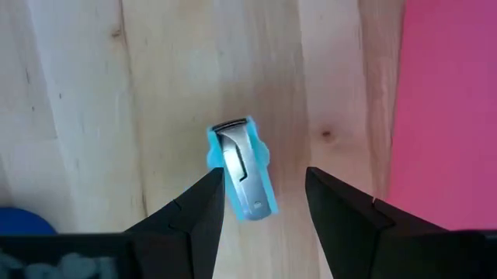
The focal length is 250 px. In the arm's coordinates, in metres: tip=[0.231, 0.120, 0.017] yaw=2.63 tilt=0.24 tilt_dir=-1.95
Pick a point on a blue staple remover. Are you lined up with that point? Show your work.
Blue staple remover: at (240, 170)
Going straight down, the gripper lands at: (269, 170)
Error right in the image ≈ -0.014 m
Error up in the image ≈ 0.001 m
Image right, in the arm's axes = (cos(yaw), sin(yaw)) = (cos(2.63), sin(2.63)) = (-0.872, 0.490)
Image up, in the arm's axes = (-sin(yaw), cos(yaw)) = (-0.490, -0.872)
Move = error right * image right + error up * image up = -0.014 * (-0.872, 0.490) + 0.001 * (-0.490, -0.872) = (0.012, -0.008) m
Goal = tip + move = (0.231, 0.120) + (0.012, -0.008) = (0.243, 0.112) m
Length of the move = sqrt(0.012^2 + (-0.008)^2) = 0.014 m
Lined up (within 0.02 m)? 0.014 < 0.02, so yes
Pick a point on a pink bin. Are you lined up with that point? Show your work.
Pink bin: at (446, 116)
Going straight down, the gripper lands at: (269, 170)
Error right in the image ≈ 0.098 m
Error up in the image ≈ 0.028 m
Image right, in the arm's axes = (cos(yaw), sin(yaw)) = (cos(2.63), sin(2.63)) = (-0.872, 0.490)
Image up, in the arm's axes = (-sin(yaw), cos(yaw)) = (-0.490, -0.872)
Move = error right * image right + error up * image up = 0.098 * (-0.872, 0.490) + 0.028 * (-0.490, -0.872) = (-0.099, 0.024) m
Goal = tip + move = (0.231, 0.120) + (-0.099, 0.024) = (0.132, 0.144) m
Length of the move = sqrt((-0.099)^2 + 0.024^2) = 0.102 m
Lined up (within 0.02 m)? 0.102 >= 0.02, so no
